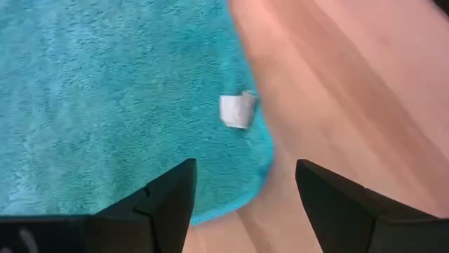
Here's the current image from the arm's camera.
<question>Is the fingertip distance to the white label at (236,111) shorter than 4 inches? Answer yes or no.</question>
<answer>yes</answer>
